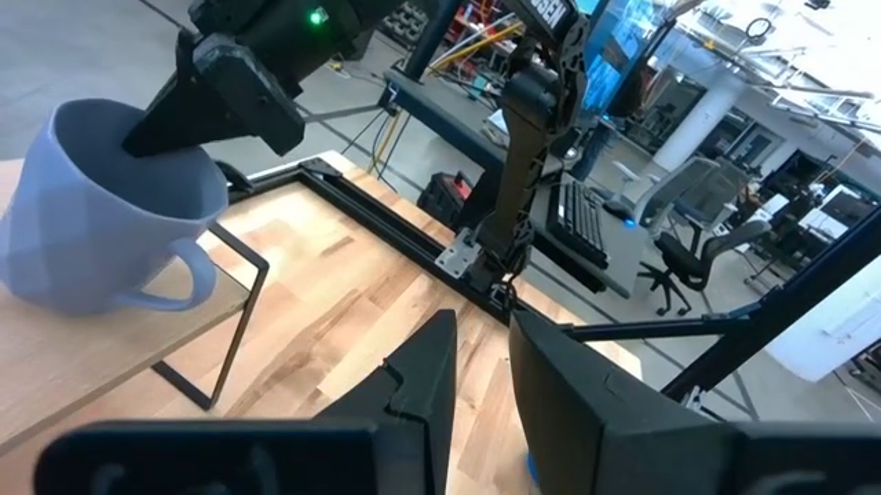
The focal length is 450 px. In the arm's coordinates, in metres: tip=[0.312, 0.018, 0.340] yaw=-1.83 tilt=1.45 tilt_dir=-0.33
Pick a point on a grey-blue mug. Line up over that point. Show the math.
Grey-blue mug: pixel (112, 212)
Spot straight below the gripper: below the picture
Error right in the picture ~ -0.138 m
Error up in the picture ~ 0.104 m
Picture right, in the arm's axes = (cos(yaw), sin(yaw)) = (cos(-1.83), sin(-1.83)) = (-0.256, -0.967)
Picture up, in the arm's axes = (-sin(yaw), cos(yaw)) = (0.967, -0.256)
Move = error right * picture right + error up * picture up = -0.138 * (-0.256, -0.967) + 0.104 * (0.967, -0.256) = (0.136, 0.107) m
Target = tip + move = (0.312, 0.018) + (0.136, 0.107) = (0.448, 0.125) m
Distance to move = sqrt(0.136**2 + 0.107**2) = 0.173 m
Lined up to begin with (within 0.02 m)? 0.173 >= 0.02, so no
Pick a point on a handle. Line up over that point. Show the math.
Handle: pixel (187, 249)
Spot straight below the gripper: below the picture
Error right in the picture ~ -0.108 m
Error up in the picture ~ 0.125 m
Picture right, in the arm's axes = (cos(yaw), sin(yaw)) = (cos(-1.83), sin(-1.83)) = (-0.256, -0.967)
Picture up, in the arm's axes = (-sin(yaw), cos(yaw)) = (0.967, -0.256)
Move = error right * picture right + error up * picture up = -0.108 * (-0.256, -0.967) + 0.125 * (0.967, -0.256) = (0.149, 0.072) m
Target = tip + move = (0.312, 0.018) + (0.149, 0.072) = (0.461, 0.090) m
Distance to move = sqrt(0.149**2 + 0.072**2) = 0.165 m
Lined up to begin with (within 0.02 m)? 0.165 >= 0.02, so no
